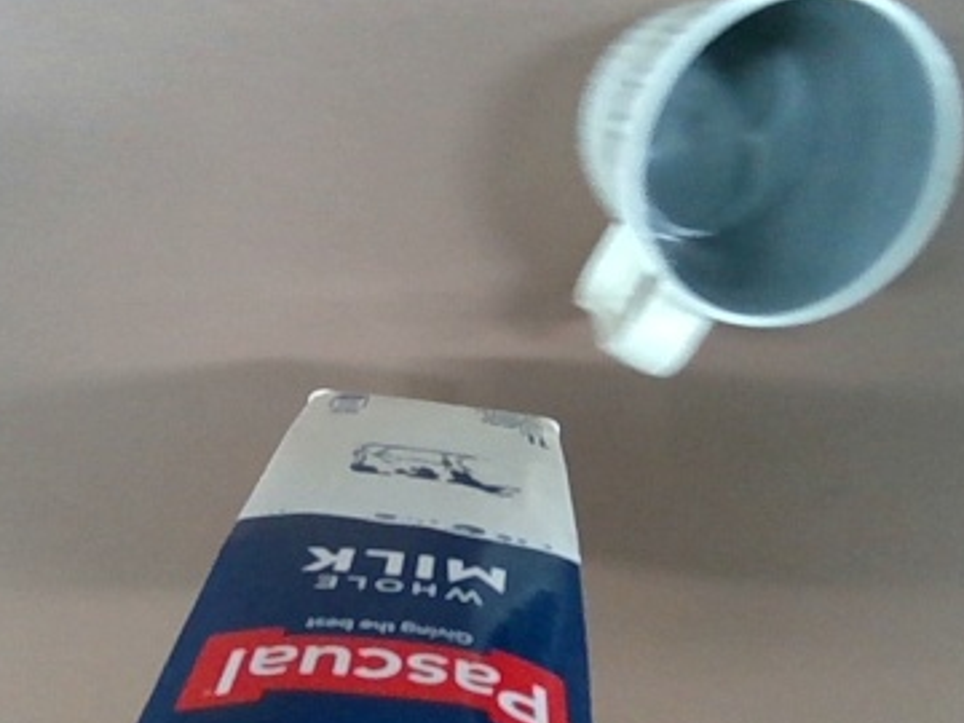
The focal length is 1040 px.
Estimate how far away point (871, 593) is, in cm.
41.4
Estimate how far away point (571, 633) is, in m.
0.174
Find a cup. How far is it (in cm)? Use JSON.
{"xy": [769, 129], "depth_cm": 32.8}
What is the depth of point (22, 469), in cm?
39.3
